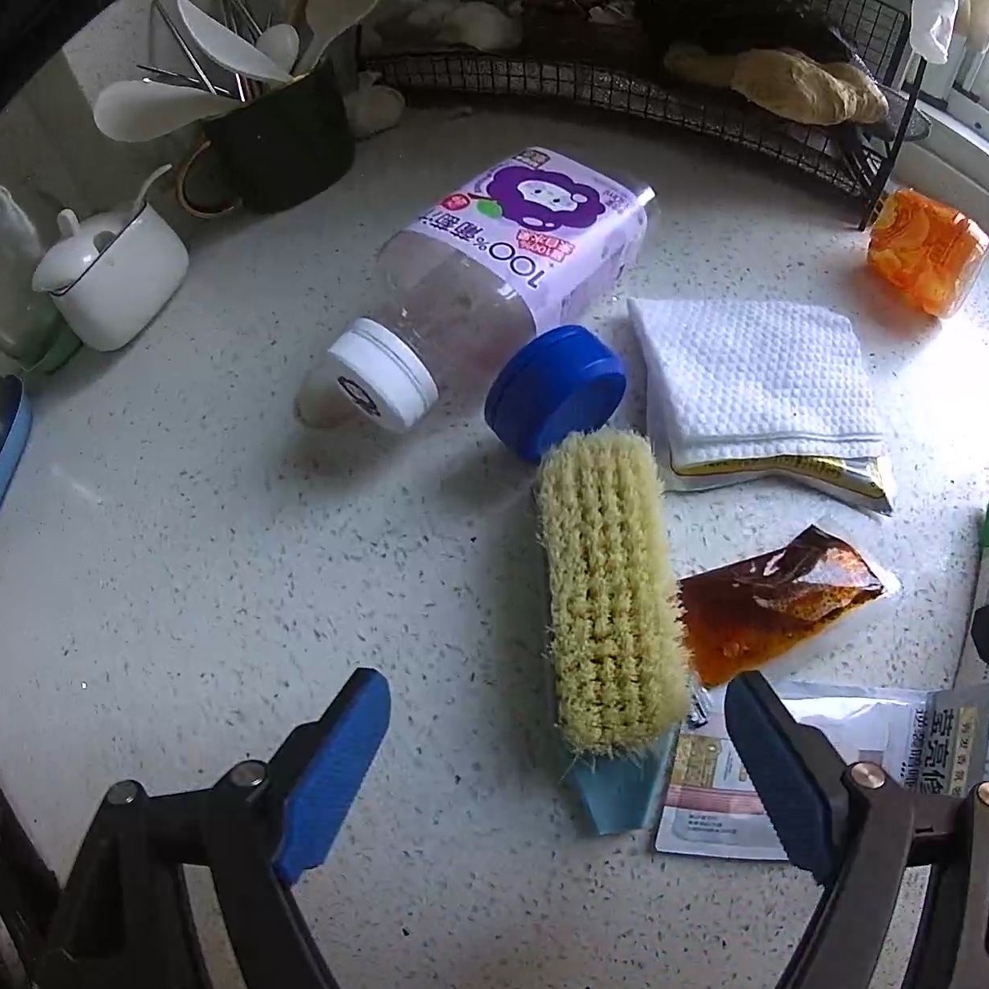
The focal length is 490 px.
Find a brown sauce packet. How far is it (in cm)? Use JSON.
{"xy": [770, 609], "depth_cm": 13.7}
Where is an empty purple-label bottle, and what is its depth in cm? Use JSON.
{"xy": [498, 265], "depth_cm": 12.9}
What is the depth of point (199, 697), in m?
0.138
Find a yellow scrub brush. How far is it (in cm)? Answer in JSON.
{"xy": [608, 593], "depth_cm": 12.4}
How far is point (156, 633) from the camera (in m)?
0.145
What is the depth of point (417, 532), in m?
0.156
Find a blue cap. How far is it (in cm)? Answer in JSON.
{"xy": [556, 390], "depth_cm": 13.0}
